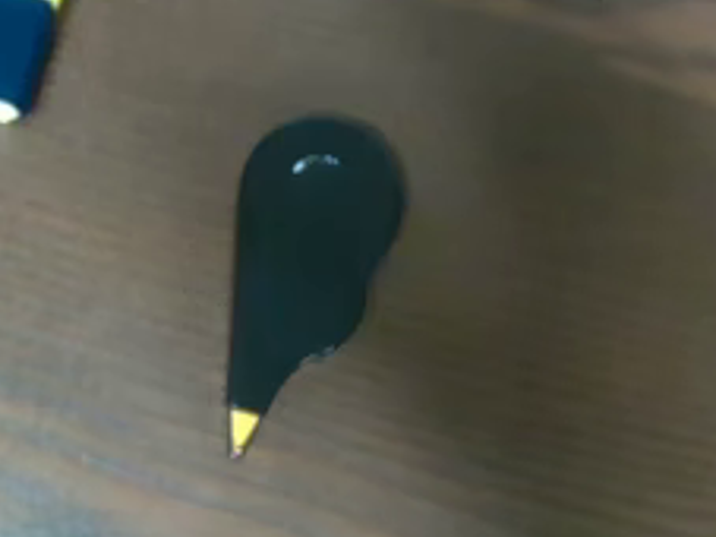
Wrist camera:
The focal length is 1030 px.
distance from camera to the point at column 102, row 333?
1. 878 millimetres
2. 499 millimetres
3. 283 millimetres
3
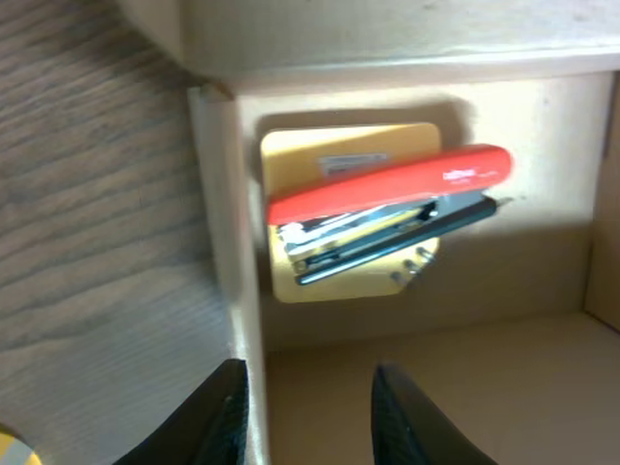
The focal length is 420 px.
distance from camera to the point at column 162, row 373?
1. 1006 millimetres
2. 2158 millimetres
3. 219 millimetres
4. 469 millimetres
3
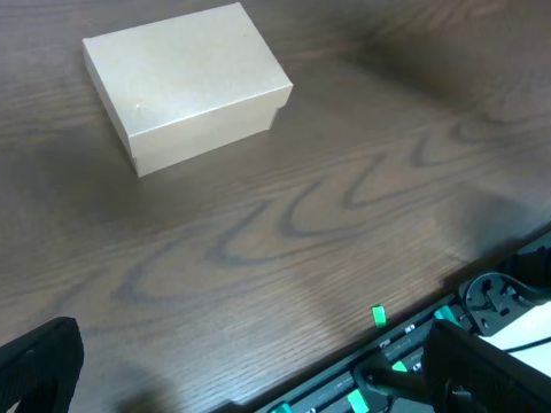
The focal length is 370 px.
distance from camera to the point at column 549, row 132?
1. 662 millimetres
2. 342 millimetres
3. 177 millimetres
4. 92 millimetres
1
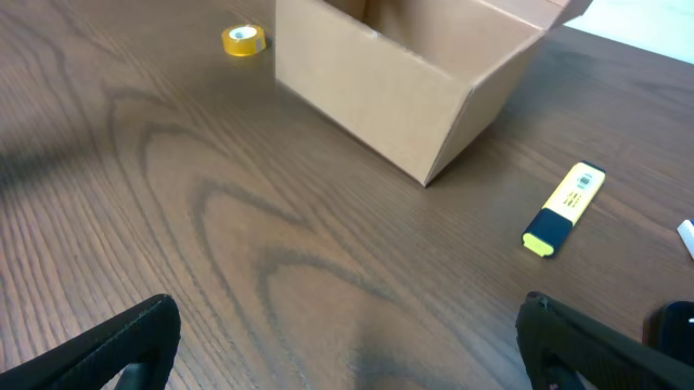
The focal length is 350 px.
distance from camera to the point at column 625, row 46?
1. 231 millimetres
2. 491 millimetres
2
